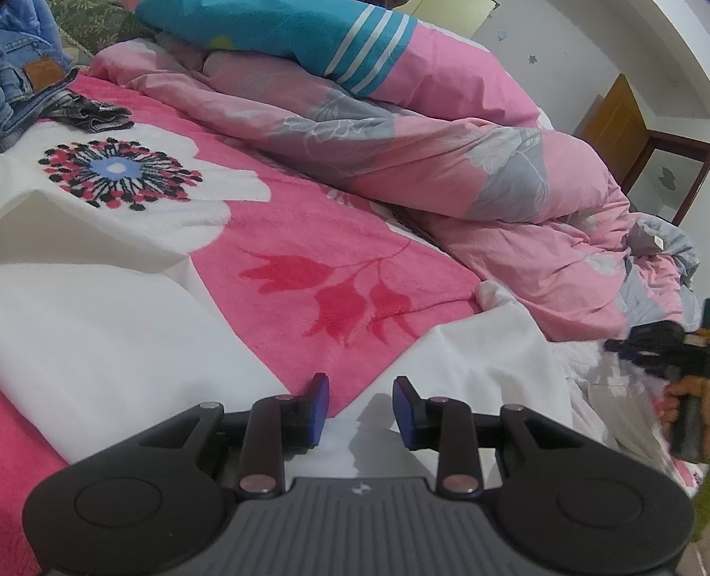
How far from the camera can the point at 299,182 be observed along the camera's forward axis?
350 millimetres

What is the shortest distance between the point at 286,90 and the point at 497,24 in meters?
2.355

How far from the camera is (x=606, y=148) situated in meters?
1.821

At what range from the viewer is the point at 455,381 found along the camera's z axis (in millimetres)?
197

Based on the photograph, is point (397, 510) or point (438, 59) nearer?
point (397, 510)

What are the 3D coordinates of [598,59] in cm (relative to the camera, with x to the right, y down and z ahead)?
(186.4, -181.4, 170.9)

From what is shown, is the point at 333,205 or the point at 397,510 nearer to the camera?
the point at 397,510

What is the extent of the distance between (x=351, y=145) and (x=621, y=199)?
2.252 feet

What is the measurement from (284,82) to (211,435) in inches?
16.86

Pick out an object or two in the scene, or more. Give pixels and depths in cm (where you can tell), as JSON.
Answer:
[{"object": "wooden chair", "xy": [651, 150]}, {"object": "blue striped pillow", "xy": [283, 31], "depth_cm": 33.9}, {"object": "dark checked cloth", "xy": [90, 113]}, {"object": "white garment", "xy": [104, 338], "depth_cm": 9.1}, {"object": "pink flowered bed cover", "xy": [310, 246], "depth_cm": 26.1}]

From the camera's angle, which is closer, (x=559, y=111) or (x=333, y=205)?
(x=333, y=205)

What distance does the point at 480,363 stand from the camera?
0.223m

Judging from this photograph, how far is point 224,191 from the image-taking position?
25.4 centimetres

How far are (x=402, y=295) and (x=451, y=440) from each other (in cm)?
20.6

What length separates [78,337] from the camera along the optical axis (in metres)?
0.083

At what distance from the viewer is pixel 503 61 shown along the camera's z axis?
185.5 centimetres

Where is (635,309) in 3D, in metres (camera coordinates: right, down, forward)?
(0.488, 0.030, 0.452)

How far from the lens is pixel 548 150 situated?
46.7cm
